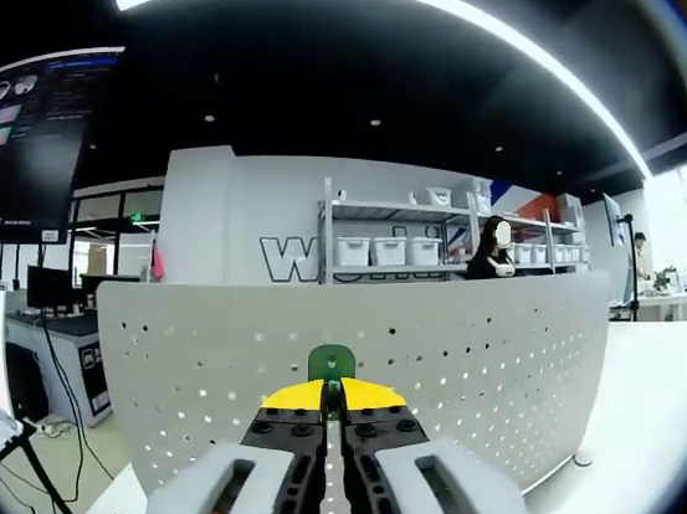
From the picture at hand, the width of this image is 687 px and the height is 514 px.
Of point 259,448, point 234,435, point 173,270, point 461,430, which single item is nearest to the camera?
point 259,448

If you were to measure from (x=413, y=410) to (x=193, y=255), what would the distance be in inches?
105.67

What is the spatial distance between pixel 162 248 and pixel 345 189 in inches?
83.58

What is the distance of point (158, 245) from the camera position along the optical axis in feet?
7.415

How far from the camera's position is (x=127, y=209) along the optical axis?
268.3cm

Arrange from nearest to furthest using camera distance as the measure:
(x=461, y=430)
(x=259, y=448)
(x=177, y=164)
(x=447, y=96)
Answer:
(x=259, y=448)
(x=461, y=430)
(x=447, y=96)
(x=177, y=164)

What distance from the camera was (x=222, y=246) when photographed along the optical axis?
247.7 cm

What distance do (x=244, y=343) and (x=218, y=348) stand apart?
22 mm

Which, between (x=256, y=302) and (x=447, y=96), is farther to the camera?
(x=447, y=96)

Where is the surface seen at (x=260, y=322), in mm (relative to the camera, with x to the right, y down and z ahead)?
(-62, 49, 187)

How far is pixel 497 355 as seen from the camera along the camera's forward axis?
219 millimetres

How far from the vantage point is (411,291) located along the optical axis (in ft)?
0.686

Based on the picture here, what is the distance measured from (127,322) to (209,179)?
2.828 m

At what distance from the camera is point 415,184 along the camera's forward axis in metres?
3.054

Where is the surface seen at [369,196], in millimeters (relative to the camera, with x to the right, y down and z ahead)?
(299, -682, 2928)

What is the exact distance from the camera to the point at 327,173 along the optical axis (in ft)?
9.446

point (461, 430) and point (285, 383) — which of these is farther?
point (461, 430)

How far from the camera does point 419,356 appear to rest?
8.09 inches

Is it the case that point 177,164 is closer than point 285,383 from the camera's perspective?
No

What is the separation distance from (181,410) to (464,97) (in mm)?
2855

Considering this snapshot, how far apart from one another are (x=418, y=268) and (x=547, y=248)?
2.031 metres

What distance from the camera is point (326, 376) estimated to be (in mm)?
119

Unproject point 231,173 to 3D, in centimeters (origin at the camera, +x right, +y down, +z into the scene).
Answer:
(-124.7, -94.7, 266.3)
